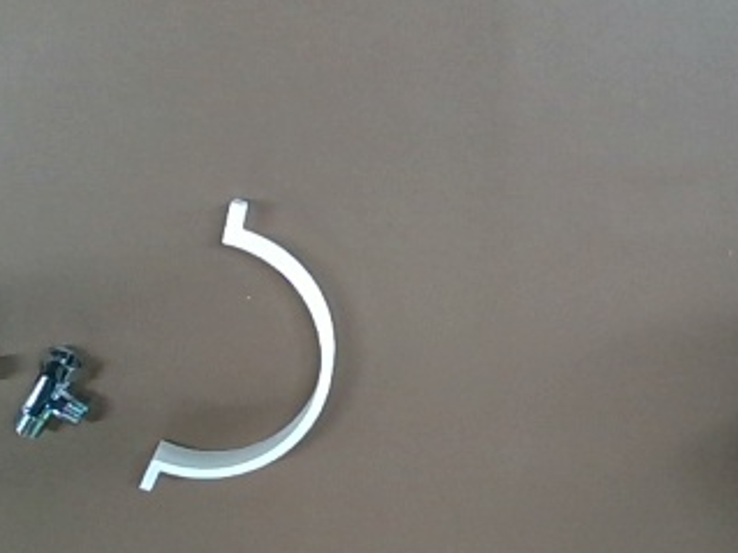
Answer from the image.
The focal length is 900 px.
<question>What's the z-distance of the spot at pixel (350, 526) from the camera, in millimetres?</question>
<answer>603 mm.</answer>
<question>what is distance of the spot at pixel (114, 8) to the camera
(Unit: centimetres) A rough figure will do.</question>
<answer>54 cm.</answer>
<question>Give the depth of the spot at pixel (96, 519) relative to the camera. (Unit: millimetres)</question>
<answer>605 mm.</answer>
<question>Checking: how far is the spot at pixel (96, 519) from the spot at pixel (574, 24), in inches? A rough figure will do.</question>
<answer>18 in.</answer>
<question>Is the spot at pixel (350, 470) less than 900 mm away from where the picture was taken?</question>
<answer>Yes.</answer>
